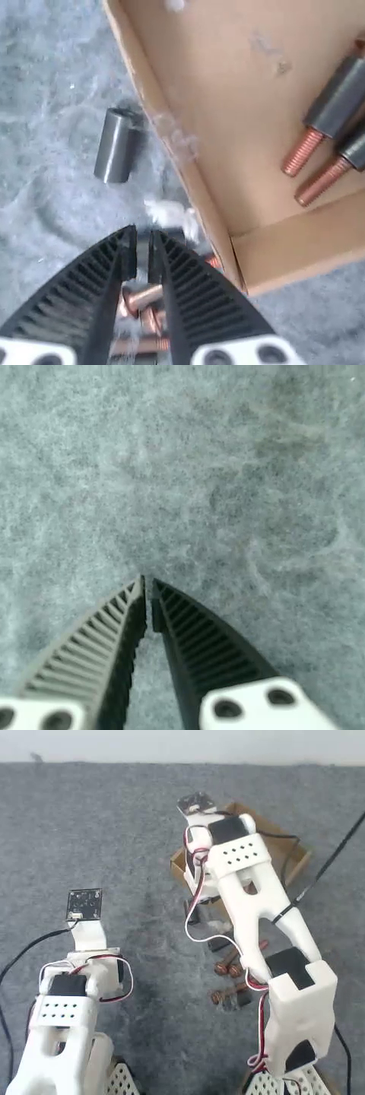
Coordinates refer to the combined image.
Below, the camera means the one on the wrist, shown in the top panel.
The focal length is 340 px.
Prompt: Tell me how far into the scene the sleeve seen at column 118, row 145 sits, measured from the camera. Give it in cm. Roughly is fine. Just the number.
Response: 16

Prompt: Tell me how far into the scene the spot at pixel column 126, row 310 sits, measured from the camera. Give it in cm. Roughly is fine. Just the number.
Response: 20

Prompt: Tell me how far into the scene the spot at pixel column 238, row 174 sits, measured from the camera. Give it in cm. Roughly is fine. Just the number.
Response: 18

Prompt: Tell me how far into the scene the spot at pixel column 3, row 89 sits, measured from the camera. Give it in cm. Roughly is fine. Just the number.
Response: 16

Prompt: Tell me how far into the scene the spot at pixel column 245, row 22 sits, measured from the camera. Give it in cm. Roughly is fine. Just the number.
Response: 16

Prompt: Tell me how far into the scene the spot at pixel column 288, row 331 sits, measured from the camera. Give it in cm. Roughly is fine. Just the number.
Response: 21

